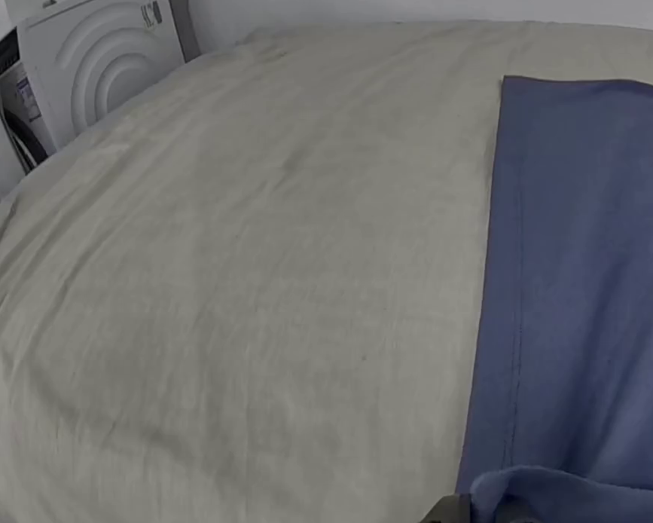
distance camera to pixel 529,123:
12.7 inches.
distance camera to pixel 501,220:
9.2 inches.
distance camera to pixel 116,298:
11.4 inches.
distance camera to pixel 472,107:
15.1 inches.
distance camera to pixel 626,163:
9.7 inches.
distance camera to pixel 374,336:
7.7 inches.
